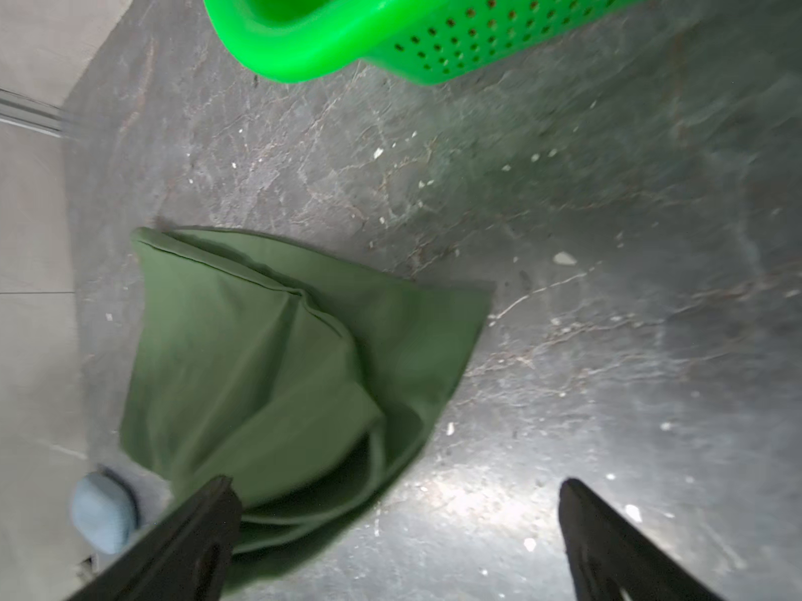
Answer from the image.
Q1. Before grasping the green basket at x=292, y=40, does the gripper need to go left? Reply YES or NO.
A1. YES

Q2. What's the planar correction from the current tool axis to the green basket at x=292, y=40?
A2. It's 0.036 m left and 0.109 m up in the gripper's frame.

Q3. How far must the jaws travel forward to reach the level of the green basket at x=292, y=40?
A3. Looks like 0.069 m.

